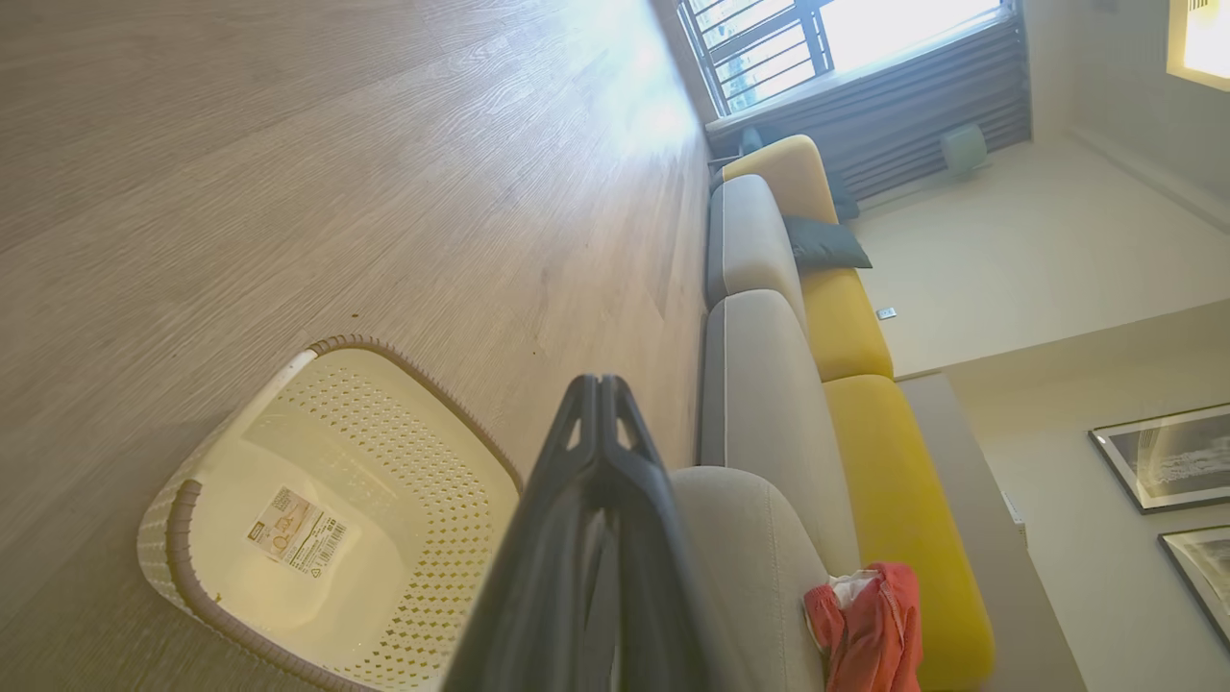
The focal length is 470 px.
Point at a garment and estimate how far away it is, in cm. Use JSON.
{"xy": [860, 608], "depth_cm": 57.9}
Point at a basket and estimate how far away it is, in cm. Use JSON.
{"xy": [327, 520], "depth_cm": 46.6}
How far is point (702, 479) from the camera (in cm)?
78.5
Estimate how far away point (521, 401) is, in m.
0.80
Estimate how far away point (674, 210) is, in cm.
204.5
